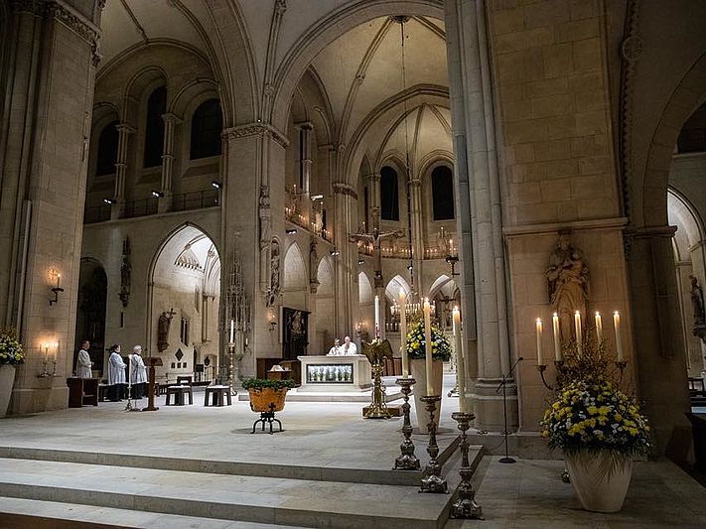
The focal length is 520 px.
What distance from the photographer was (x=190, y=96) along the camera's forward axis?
66.2ft

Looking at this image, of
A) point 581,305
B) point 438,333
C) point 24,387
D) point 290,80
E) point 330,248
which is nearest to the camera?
point 581,305

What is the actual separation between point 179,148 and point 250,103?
428 cm

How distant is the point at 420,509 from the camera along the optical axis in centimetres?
378

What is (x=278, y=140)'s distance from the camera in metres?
18.1

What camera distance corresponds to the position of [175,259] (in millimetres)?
20107

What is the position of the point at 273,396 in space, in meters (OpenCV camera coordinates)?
(-1.12, 1.87, 7.35)

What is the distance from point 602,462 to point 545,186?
366 centimetres

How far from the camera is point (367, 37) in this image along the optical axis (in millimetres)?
20214

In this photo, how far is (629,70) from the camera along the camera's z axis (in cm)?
730

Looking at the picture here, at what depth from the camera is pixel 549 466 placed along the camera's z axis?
5.63 m

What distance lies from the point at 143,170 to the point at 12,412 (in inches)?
508

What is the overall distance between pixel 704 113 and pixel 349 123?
43.9 ft

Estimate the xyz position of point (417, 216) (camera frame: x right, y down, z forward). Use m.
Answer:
(3.57, -2.64, 28.69)

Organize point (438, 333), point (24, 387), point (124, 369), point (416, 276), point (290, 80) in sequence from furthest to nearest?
point (416, 276)
point (290, 80)
point (124, 369)
point (24, 387)
point (438, 333)

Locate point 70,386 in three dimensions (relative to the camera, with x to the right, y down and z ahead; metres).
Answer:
(-6.28, 2.71, 11.57)

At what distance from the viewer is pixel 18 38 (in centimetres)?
1077

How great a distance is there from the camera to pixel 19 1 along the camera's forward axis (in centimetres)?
1073

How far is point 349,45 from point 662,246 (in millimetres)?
16135

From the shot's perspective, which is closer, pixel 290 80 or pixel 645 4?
pixel 645 4

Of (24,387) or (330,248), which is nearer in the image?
(24,387)

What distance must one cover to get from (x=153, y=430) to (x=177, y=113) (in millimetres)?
15523

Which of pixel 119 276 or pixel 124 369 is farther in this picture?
pixel 119 276
